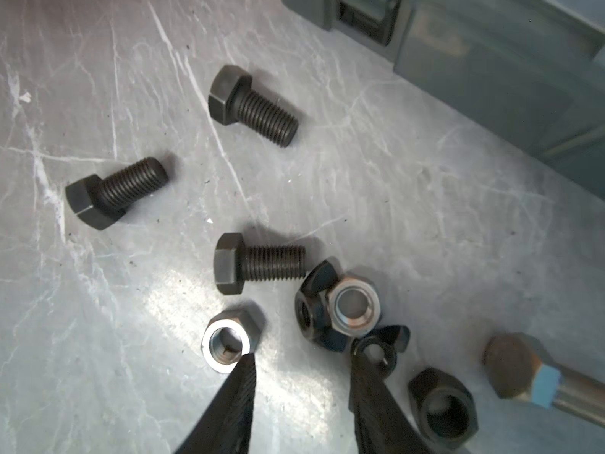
### How far away does the black winged nut at (x=311, y=311) sit from the point where this was shot?
The camera is 11.3 centimetres from the black winged nut at (x=311, y=311).

### Tell me how far it is between the black winged nut at (x=311, y=311) and the silver nut at (x=228, y=341).
Around 5.0 centimetres.

### Say the depth of the silver nut at (x=228, y=341).
I'd estimate 13.2 centimetres.

### What depth does the camera see the silver screw at (x=556, y=379) at?
Around 9.5 centimetres.

